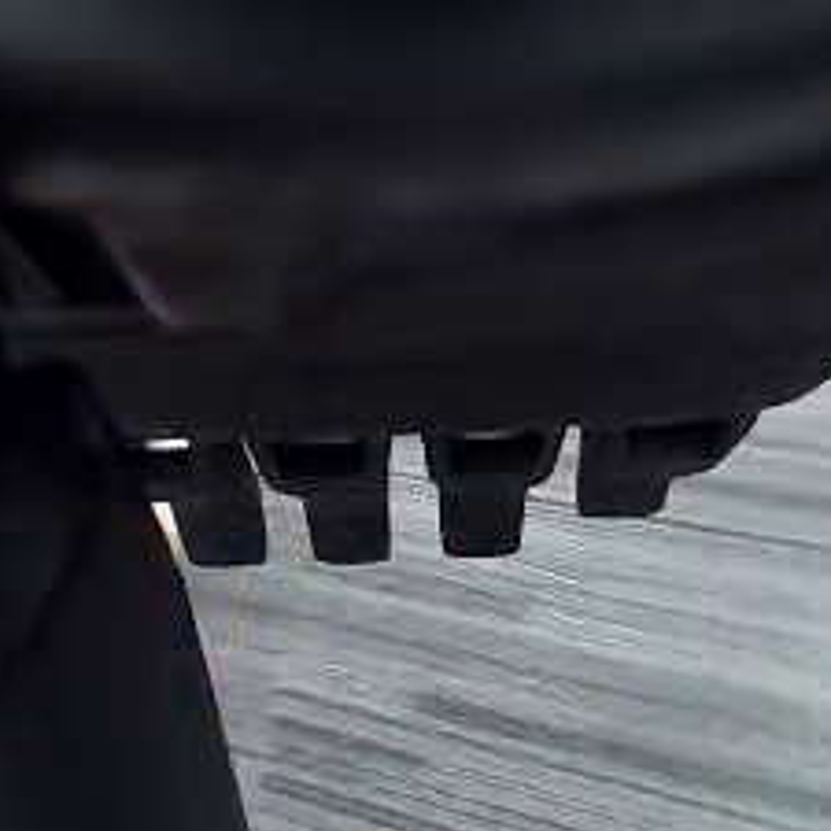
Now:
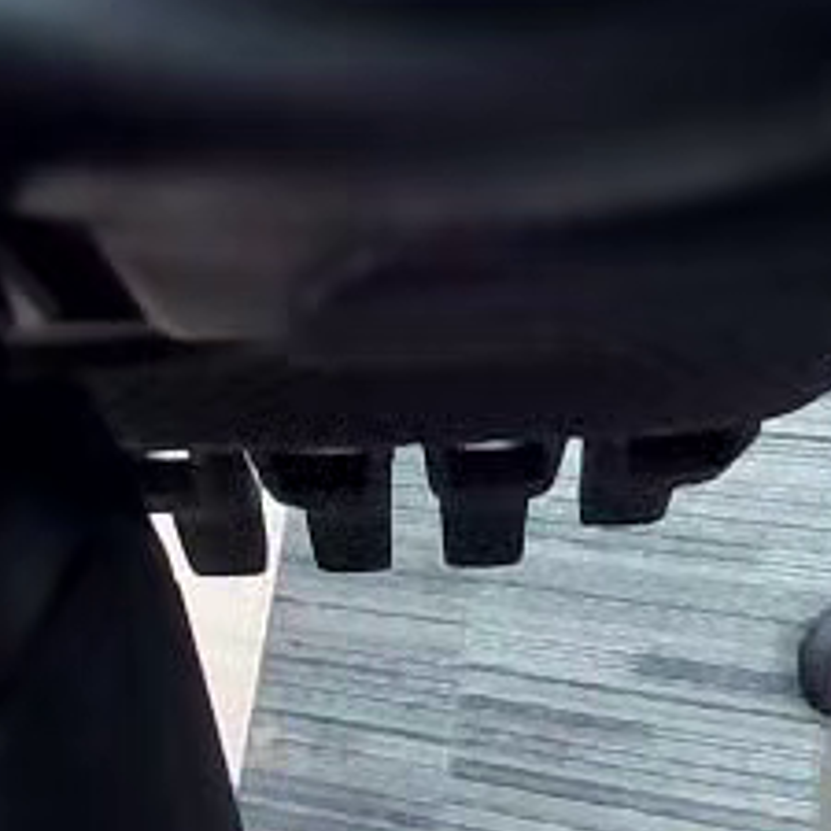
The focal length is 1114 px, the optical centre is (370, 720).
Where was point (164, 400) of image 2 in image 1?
on the gripper
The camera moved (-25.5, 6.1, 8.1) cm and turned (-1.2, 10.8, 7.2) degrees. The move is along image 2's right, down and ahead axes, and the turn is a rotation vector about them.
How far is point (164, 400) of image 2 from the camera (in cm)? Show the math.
In image 1: it moves with the camera, so can't triangulate
Depth: about 7.2 cm
